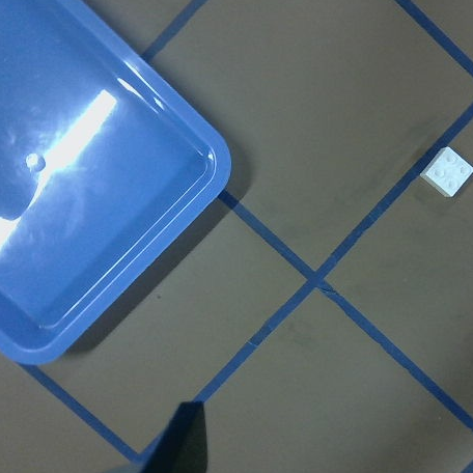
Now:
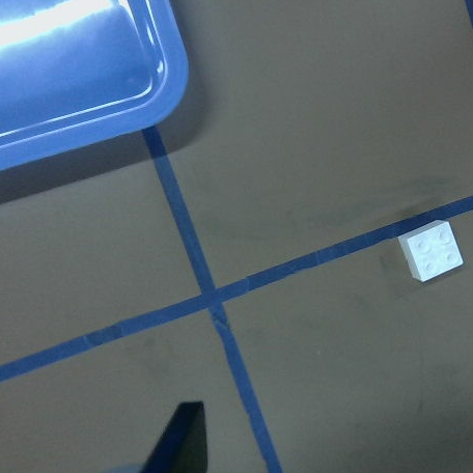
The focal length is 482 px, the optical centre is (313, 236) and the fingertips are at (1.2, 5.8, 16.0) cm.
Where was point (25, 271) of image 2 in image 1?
[192, 318]
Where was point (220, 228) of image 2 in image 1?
[296, 231]
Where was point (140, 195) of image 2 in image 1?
[236, 236]
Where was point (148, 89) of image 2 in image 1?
[206, 167]
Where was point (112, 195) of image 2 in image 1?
[219, 245]
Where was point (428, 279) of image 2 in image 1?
[455, 192]
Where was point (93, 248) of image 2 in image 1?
[225, 284]
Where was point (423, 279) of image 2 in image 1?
[452, 194]
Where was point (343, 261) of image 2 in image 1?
[390, 211]
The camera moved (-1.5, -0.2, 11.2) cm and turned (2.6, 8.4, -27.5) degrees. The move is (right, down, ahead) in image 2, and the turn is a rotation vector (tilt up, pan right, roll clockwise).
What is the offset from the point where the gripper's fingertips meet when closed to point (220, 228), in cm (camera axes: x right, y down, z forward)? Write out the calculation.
In image 1: (296, 231)
Lens distortion: small
With the camera's turn undone = (296, 231) rotated by (-2.6, -8.4, 27.5) degrees = (226, 228)
Disparity in x = 226 - 220 = 6 px, too small to triangulate
Depth by eye ≈ 32.2 cm
Right of the camera = (x - centre x) · depth / focal length = (220 - 313) · 32.2 / 482 = -6.2 cm
Down from the camera = (y - centre y) · depth / focal length = (228 - 236) · 32.2 / 482 = -0.5 cm
Offset = (right, down, depth) - fingertips = (-6.2, -0.5, 32.2) - (1.2, 5.8, 16.0) = (-7.4, -6.3, 16.2) cm
Would closing now pinch that exact spot? no
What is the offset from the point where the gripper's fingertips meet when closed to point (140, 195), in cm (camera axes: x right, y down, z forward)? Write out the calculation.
In image 1: (236, 236)
Lens distortion: small
With the camera's turn undone = (236, 236) rotated by (-2.6, -8.4, 27.5) degrees = (168, 204)
Disparity in x = 168 - 140 = 28 px
Pixels from centre = 168 - 313 = -145 px
Depth = (focal length · move right - pixels from centre · move ahead) / disparity = (482 · (-1.5) - (-145) · 11.2) / 28 = (-723 - (-1624)) / 28 = 901 / 28 = 32.2 cm
Right of the camera = (x - centre x) · depth / focal length = (140 - 313) · 32.2 / 482 = -11.6 cm
Down from the camera = (y - centre y) · depth / focal length = (195 - 236) · 32.2 / 482 = -2.7 cm
Offset = (right, down, depth) - fingertips = (-11.6, -2.7, 32.2) - (1.2, 5.8, 16.0) = (-12.8, -8.5, 16.2) cm
Would closing now pinch that exact spot? no
